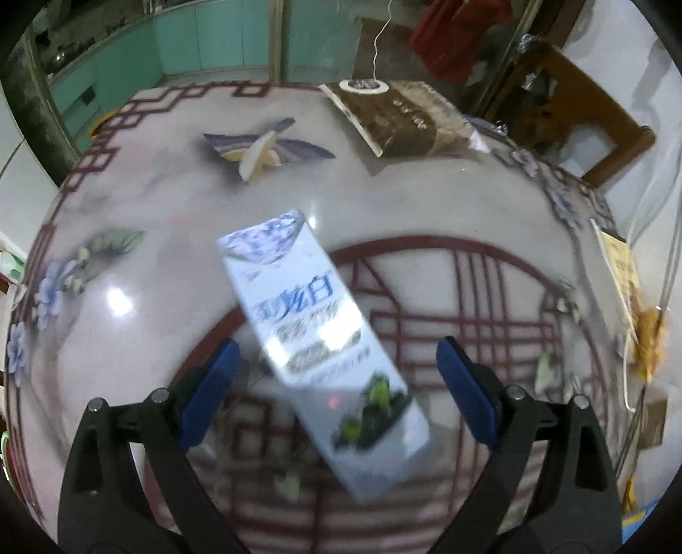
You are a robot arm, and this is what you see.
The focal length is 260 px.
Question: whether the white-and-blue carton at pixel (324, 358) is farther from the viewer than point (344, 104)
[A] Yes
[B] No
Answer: [B] No

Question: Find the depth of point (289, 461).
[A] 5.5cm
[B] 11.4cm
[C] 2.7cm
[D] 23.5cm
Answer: [B] 11.4cm

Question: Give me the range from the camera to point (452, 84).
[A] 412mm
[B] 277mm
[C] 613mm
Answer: [C] 613mm

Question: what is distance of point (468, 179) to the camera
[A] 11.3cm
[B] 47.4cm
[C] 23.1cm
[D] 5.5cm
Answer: [C] 23.1cm

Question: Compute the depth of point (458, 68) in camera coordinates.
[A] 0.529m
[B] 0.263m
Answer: [A] 0.529m

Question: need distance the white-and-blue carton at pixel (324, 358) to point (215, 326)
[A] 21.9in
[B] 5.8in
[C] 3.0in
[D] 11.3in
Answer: [C] 3.0in

